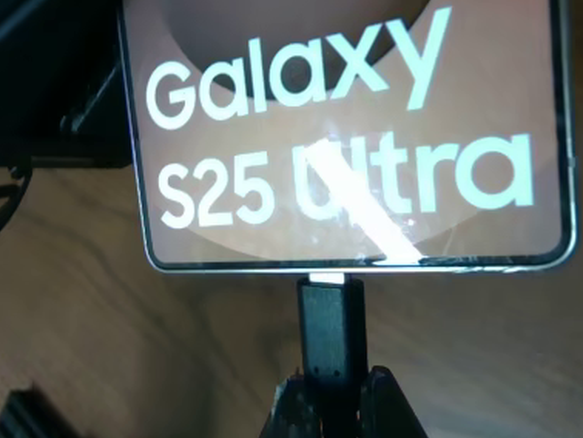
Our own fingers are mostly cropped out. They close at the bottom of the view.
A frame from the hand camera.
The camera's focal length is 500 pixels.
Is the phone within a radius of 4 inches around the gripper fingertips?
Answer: Yes
